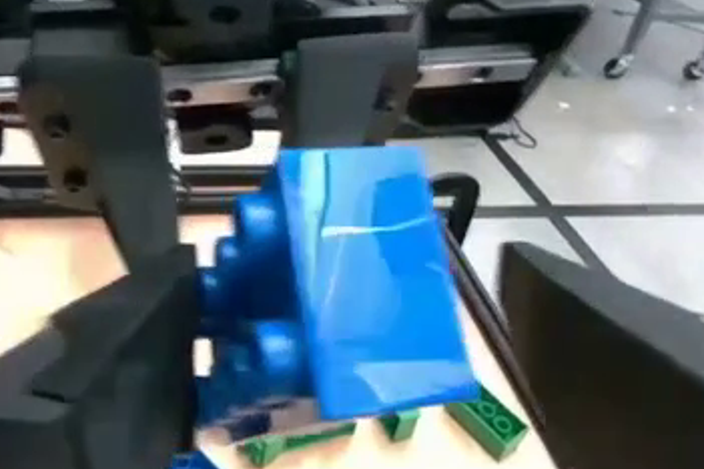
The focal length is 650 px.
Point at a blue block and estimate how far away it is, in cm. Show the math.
Pixel: (331, 325)
Edges: (296, 151), (340, 420)
Span in pixels = √((340 - 296)² + (420 - 151)²) = 273 px
Physical span ≈ 3.4 cm
Distance = focal length × physical span / span in pixels = 650 × 3.4 / 273 = 8.1 cm
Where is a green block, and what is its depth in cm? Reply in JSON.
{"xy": [496, 427], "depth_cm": 52.8}
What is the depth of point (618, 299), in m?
0.09
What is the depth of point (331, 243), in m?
0.08
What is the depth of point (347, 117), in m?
0.14
